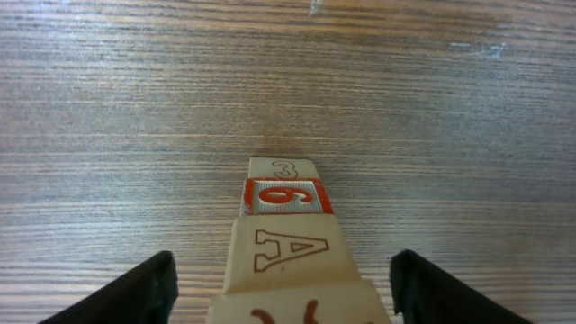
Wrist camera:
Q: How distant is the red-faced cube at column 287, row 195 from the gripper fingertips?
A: ~2.3 cm.
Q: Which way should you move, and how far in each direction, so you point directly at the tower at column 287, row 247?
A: Right: 0.1 cm, then up: 2.2 cm.
